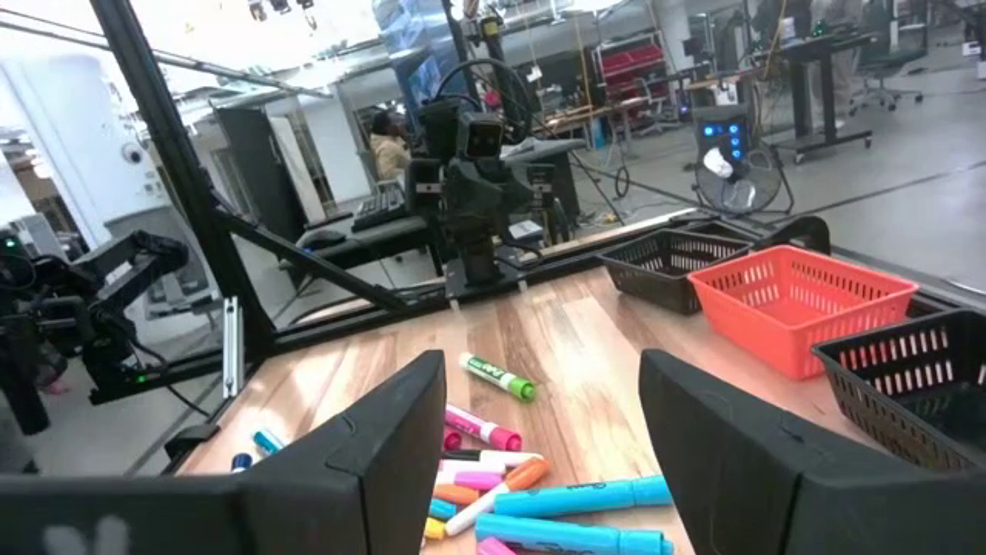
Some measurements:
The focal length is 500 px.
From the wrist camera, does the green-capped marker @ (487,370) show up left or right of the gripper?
left
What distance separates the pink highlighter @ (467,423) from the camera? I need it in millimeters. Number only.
441
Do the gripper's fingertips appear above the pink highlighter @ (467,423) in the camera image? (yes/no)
Yes
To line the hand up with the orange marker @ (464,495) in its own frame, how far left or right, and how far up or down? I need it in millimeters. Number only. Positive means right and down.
[-33, 220]
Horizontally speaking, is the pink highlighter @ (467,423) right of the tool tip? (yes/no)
No
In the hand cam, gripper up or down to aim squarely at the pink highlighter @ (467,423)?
down
